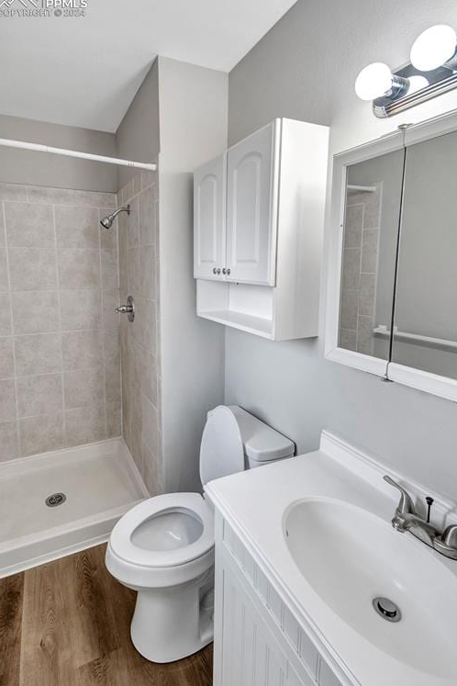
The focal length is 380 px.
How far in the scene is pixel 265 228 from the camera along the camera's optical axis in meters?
1.26

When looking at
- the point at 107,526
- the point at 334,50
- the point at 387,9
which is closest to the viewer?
the point at 387,9

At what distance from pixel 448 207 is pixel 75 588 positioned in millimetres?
2155

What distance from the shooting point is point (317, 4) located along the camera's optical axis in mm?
1256

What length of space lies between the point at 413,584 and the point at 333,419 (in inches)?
20.7

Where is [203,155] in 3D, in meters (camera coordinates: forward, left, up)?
(1.85, 0.12, 0.92)

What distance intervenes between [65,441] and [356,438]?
2.32 metres

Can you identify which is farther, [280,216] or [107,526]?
[107,526]

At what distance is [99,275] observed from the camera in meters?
2.74

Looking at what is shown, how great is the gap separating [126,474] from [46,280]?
1.45 m

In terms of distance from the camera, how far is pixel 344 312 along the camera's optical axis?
46.4 inches

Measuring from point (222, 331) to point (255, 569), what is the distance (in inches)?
51.2

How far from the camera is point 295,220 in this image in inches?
48.9

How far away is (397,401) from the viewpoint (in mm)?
1062

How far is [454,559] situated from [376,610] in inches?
8.3

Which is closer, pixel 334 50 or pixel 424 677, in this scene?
pixel 424 677

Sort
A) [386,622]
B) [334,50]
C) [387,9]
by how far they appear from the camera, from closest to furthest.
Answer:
[386,622] → [387,9] → [334,50]

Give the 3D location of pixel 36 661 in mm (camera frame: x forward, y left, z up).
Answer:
(1464, 745, -1233)

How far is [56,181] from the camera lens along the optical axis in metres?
2.52

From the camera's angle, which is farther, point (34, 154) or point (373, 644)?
point (34, 154)

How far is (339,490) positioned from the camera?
3.71ft

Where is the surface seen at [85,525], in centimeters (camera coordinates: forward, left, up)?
(205, 77, -99)

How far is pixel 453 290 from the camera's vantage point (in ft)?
2.87
